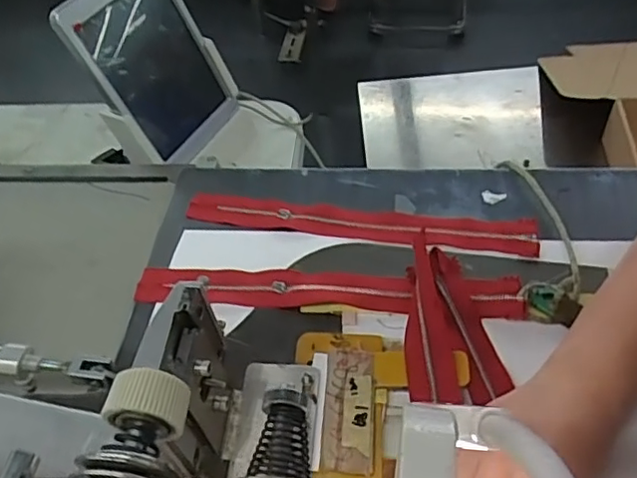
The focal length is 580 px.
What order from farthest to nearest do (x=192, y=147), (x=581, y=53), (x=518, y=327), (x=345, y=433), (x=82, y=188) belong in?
(x=581, y=53) > (x=192, y=147) > (x=82, y=188) > (x=518, y=327) > (x=345, y=433)

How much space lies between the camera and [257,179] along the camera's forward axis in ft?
1.760

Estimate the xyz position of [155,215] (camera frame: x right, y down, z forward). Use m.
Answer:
(-0.151, -0.022, 0.533)

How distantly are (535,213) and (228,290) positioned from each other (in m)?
0.257

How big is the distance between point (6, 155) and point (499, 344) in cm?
72.3

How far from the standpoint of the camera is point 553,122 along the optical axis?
86.3 cm

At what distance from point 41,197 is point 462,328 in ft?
1.361

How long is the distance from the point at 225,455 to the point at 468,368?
16.5 cm

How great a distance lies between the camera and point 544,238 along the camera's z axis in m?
0.462

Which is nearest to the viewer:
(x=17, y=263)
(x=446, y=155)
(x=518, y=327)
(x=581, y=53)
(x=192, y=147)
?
(x=518, y=327)

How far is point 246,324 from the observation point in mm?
435

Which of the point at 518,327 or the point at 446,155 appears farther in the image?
the point at 446,155

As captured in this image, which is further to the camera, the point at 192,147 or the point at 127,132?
the point at 192,147

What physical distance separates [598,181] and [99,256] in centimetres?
43.5

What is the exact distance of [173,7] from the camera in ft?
2.156

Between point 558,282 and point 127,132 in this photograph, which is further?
point 127,132

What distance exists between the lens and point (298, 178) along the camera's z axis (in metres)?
0.532

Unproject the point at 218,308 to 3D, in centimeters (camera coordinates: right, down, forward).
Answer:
(-7.7, 5.3, 44.8)

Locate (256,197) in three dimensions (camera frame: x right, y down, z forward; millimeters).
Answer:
(-56, -38, 519)

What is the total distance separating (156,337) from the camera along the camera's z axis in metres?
0.314

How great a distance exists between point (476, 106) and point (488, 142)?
96 mm

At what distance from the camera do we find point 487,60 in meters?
2.297

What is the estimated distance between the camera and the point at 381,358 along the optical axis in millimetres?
402
